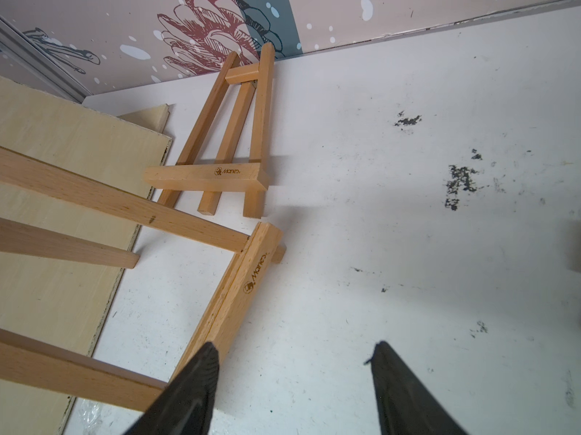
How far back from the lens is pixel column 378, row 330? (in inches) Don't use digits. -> nine inches
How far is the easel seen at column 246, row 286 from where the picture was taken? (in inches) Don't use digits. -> eight inches
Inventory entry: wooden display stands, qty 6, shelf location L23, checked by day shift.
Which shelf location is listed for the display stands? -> L23
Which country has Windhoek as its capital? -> Namibia
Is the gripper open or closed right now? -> It's open
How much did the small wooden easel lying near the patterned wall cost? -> The photo doesn't show what it cost, so I can't tell.
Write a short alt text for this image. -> Small wooden easels on a scuffed white surface beside a pink patterned wall, seen from above a robot gripper.
